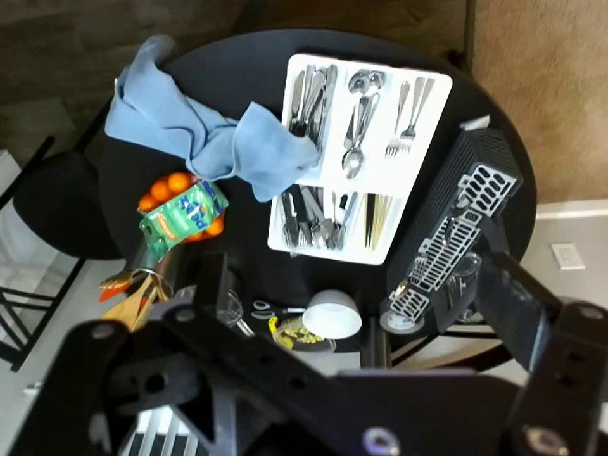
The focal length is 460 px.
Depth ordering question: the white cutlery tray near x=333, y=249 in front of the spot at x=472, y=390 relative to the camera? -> nope
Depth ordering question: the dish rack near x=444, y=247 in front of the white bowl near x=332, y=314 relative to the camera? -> yep
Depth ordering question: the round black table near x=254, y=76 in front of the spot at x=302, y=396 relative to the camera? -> nope
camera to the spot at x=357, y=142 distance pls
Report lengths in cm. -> Maybe 88.8 centimetres.
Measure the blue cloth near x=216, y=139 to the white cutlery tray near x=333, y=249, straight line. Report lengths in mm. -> Roughly 388 millimetres in a straight line.
